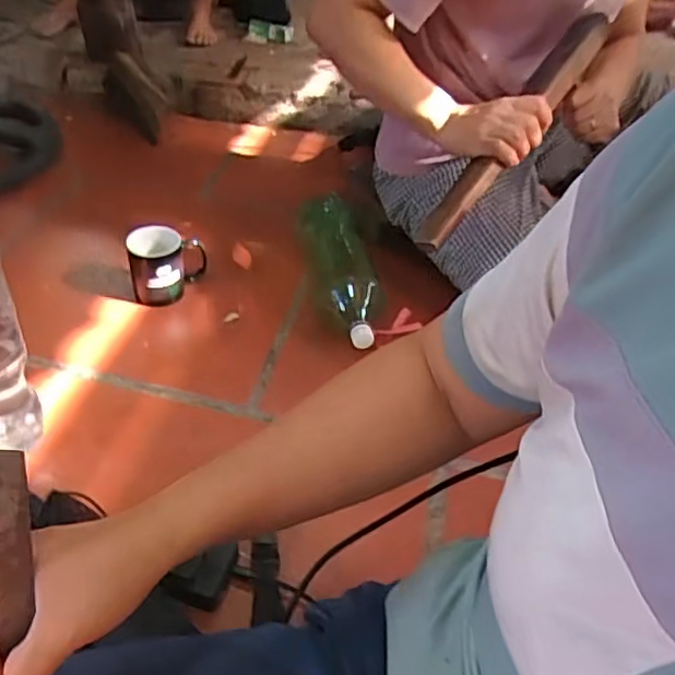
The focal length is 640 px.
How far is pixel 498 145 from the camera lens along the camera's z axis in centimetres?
76.8

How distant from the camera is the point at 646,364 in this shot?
0.229 meters

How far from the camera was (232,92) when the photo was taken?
1448 mm

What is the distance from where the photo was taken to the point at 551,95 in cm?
78.8

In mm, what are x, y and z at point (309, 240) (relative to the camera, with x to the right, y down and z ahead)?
(-46, -149, 1010)

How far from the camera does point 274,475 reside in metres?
0.351

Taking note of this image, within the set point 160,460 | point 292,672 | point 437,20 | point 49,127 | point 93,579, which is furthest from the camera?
point 49,127

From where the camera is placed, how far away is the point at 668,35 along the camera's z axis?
1.948 m

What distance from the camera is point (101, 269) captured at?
1067 mm

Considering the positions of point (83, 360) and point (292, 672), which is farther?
point (83, 360)

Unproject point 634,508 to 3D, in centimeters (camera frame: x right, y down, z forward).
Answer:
(9.8, 5.8, 22.2)

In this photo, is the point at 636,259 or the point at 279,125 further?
the point at 279,125

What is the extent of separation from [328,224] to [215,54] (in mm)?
739

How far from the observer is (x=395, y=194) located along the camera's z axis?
3.370 feet

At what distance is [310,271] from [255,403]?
0.255m

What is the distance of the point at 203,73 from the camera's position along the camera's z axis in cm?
145.3

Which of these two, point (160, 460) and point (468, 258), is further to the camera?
point (468, 258)

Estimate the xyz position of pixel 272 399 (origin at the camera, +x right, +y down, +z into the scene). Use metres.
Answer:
(-0.088, 0.083, 0.846)

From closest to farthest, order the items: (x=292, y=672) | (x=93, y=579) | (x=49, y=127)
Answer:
(x=93, y=579) → (x=292, y=672) → (x=49, y=127)

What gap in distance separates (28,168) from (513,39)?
0.945m

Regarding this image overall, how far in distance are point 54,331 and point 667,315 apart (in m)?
0.904

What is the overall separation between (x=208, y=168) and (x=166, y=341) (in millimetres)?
600

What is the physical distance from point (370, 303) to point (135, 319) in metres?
0.342
